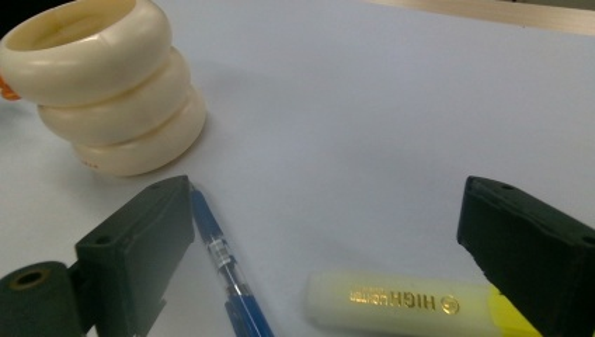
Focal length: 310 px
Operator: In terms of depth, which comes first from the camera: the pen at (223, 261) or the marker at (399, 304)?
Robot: That would be the marker.
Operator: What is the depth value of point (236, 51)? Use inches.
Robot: Close to 13.2 inches.
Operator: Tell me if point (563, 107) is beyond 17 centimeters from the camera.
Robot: yes
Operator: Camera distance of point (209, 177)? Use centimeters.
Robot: 21.8 centimeters, roughly.
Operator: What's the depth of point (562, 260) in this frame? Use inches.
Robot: I'd estimate 2.4 inches.
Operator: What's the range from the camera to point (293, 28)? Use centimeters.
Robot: Close to 35.0 centimeters.
